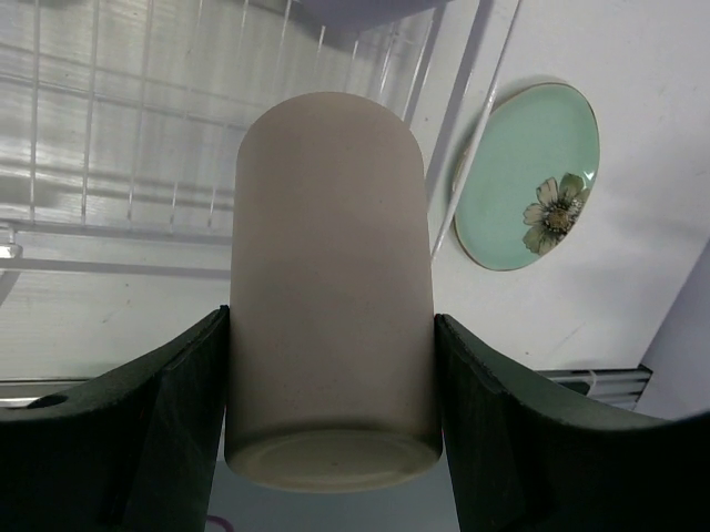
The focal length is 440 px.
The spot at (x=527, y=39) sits 41 centimetres from the camera.
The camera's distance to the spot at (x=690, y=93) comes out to 54 centimetres.
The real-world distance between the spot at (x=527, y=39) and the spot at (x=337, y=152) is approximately 37 centimetres.
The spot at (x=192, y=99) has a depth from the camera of 31 centimetres.
